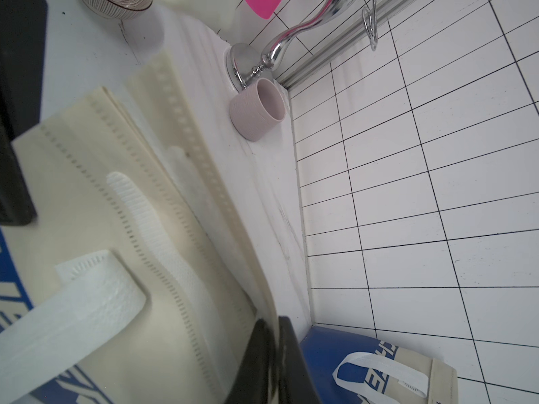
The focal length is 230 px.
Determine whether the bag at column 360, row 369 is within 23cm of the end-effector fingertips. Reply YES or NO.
NO

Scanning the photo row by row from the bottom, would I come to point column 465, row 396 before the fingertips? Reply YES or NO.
YES.

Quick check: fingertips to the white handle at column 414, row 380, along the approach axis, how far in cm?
It's 13.5cm.

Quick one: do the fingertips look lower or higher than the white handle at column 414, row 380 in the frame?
In the frame, the fingertips appear higher than the white handle at column 414, row 380.

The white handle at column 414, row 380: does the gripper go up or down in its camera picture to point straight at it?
Shift down, then it points at the white handle at column 414, row 380.

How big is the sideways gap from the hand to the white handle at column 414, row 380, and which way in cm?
21.9cm to the right, roughly.

